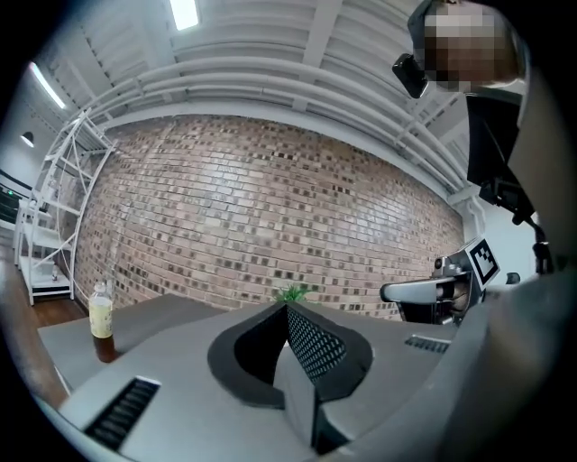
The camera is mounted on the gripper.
Between the surface at (176,170) and the surface at (396,235), the greater distance from the camera belongs to the surface at (396,235).
From the lens, the surface at (347,113) is about 97.2 cm away.
The estimated distance from the surface at (400,204) to the surface at (345,307) is 114.8 cm.
Along the camera's viewing axis, the surface at (345,307) is 86.4 cm out.
Between the surface at (380,161) and the surface at (347,113), the distance is 61.8 cm.
The surface at (245,133) and the surface at (176,170) sit about 66.5 cm from each other.
